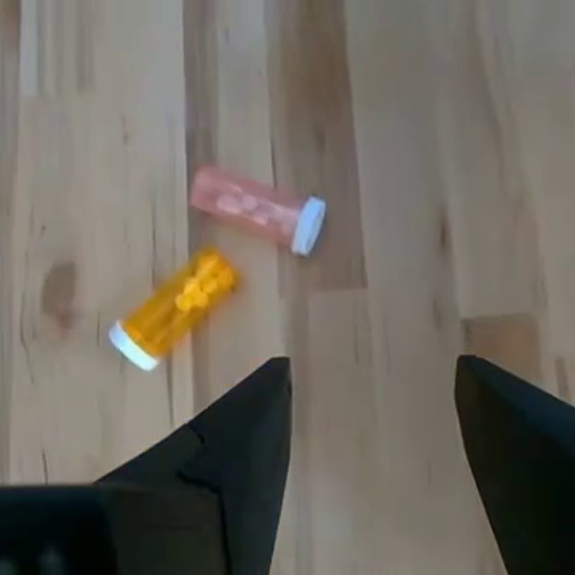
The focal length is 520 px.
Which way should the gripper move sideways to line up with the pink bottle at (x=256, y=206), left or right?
left
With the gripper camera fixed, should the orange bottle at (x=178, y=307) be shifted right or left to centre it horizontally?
right
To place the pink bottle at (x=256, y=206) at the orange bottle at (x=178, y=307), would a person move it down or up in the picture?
down
